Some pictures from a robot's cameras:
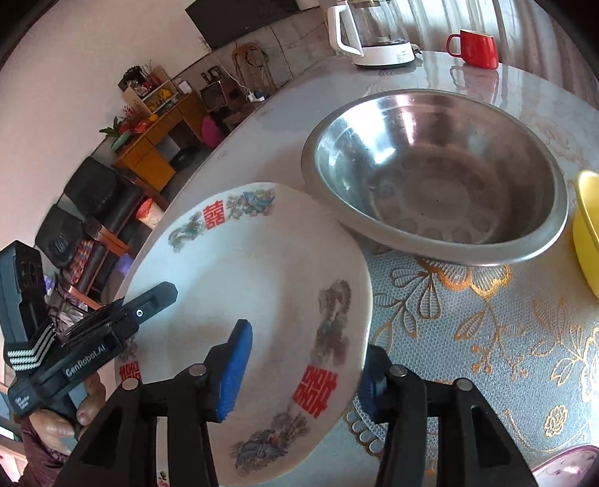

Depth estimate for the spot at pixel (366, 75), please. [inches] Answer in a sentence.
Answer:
It's about 13.3 in away.
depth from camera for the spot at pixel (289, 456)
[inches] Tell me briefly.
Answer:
Around 2.5 in.
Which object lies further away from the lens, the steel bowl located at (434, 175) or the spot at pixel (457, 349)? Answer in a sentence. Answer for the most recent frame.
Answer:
That's the steel bowl located at (434, 175).
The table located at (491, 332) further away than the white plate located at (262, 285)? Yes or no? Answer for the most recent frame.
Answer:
no
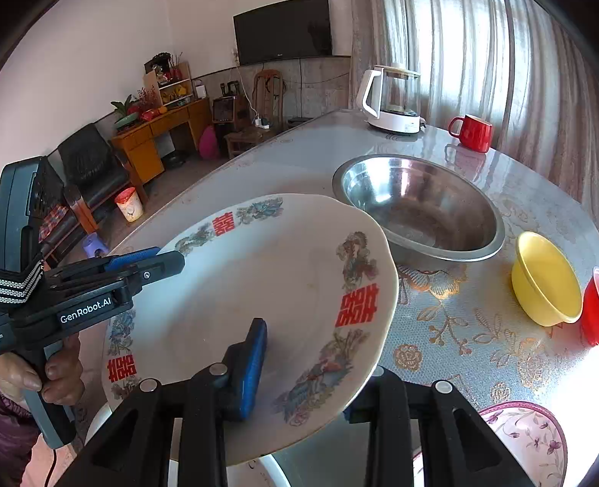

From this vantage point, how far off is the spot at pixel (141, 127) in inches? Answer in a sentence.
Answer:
It's about 69.8 in away.
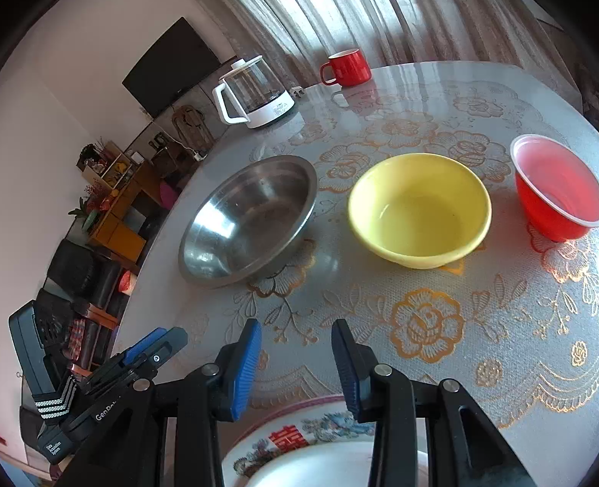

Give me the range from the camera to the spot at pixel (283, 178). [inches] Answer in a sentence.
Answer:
It's roughly 10.2 in from the lens.
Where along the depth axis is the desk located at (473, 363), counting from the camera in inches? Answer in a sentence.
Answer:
It's roughly 4.3 in from the lens.
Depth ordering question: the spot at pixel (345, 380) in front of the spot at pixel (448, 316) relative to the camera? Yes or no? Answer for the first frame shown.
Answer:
yes
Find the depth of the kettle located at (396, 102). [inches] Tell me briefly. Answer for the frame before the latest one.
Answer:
About 17.1 in from the camera.
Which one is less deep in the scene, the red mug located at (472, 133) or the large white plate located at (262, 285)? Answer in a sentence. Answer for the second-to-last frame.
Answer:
It's the large white plate.
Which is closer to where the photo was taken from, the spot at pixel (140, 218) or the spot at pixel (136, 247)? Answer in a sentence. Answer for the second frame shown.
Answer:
I'd say the spot at pixel (136, 247).
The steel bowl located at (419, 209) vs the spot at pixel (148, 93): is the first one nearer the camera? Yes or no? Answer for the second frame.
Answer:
yes
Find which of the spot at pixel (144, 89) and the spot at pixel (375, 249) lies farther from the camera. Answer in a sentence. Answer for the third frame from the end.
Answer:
It would be the spot at pixel (144, 89).
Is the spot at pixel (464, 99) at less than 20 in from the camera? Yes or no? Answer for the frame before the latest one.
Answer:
no
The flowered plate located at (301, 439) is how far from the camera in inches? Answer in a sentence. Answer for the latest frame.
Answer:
That's 3.9 in.
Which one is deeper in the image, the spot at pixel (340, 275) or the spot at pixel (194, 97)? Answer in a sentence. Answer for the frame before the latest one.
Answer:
It's the spot at pixel (194, 97).
